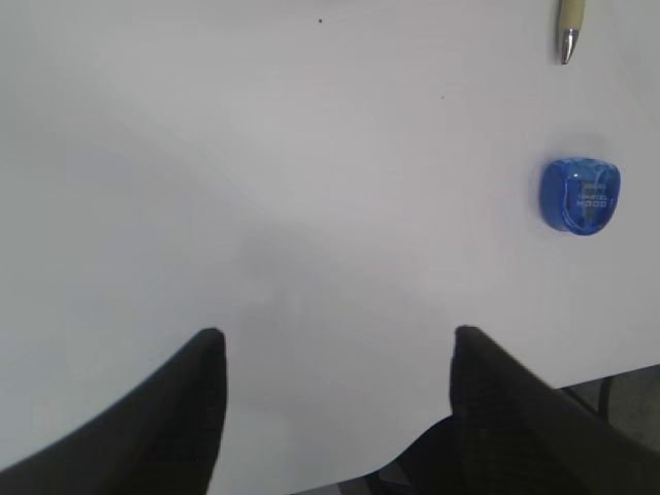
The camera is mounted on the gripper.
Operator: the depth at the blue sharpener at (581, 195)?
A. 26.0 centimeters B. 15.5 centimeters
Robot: A
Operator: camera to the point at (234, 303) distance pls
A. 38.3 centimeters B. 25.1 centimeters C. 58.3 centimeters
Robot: B
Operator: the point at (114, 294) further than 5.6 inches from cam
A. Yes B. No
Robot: A
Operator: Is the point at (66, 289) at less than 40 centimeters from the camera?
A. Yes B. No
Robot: A
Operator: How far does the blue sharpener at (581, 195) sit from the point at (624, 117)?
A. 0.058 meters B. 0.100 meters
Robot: A
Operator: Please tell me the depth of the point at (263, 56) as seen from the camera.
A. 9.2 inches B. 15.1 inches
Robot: A
